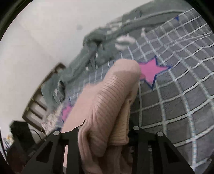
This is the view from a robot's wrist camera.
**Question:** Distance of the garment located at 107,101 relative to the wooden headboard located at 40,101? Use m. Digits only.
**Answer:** 1.114

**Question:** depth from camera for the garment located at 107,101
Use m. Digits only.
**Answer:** 0.081

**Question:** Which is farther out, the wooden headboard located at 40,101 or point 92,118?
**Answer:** wooden headboard located at 40,101

